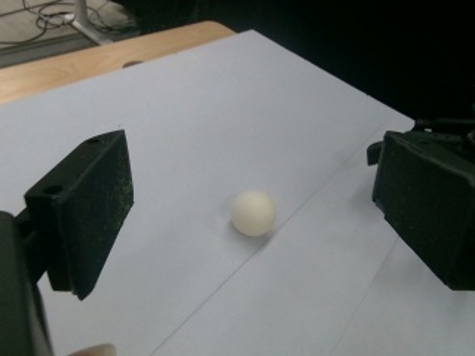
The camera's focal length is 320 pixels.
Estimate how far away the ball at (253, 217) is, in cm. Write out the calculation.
Real size ≈ 3.9 cm
Edges: (253, 190), (253, 236)
Size in the image = 236 - 190 = 46 px
Distance = focal length * real size / size in the image = 320 * 3.9 / 46 = 27.1 cm
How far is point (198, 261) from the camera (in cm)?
26.3
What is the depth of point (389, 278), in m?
0.293
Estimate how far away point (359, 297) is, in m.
0.272
